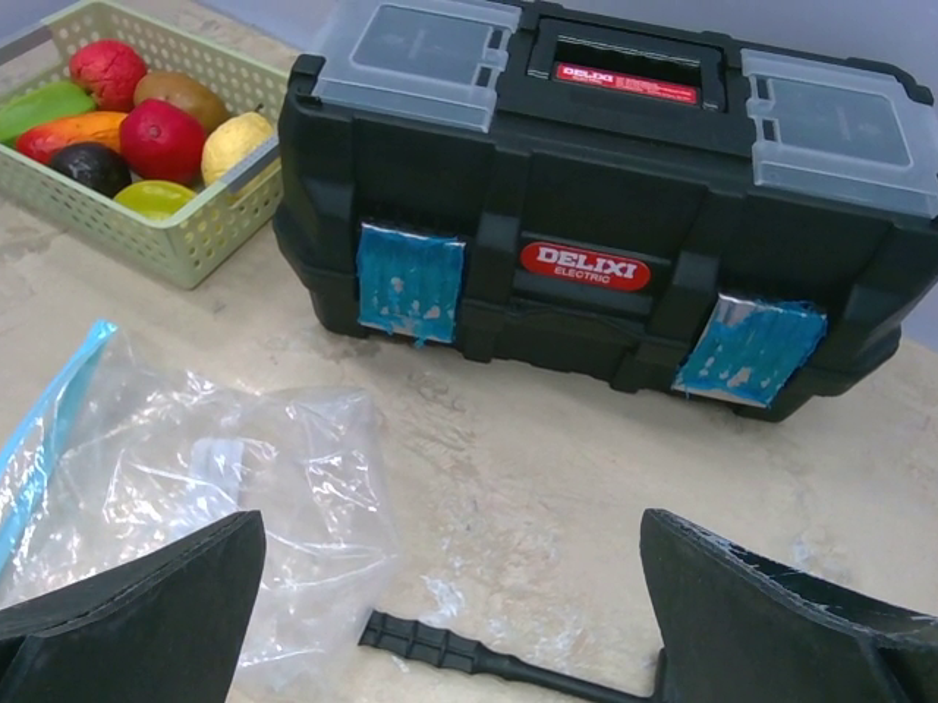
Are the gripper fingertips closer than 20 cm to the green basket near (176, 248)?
no
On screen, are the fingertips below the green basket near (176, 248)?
yes
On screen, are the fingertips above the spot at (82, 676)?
yes
